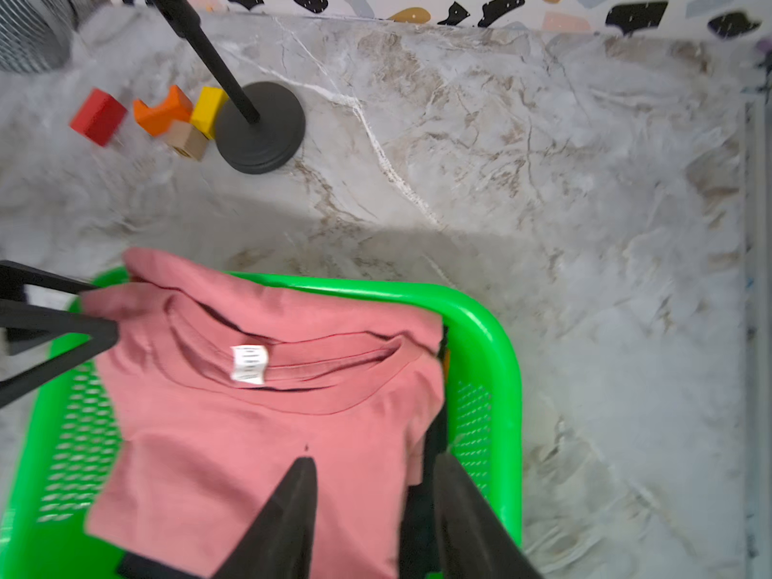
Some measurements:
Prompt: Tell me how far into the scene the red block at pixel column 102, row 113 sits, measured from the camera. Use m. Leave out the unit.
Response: 0.412

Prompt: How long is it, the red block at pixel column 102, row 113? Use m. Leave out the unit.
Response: 0.057

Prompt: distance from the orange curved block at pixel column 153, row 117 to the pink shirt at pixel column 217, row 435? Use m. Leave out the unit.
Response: 0.368

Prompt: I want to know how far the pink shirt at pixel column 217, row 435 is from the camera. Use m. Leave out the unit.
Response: 0.265

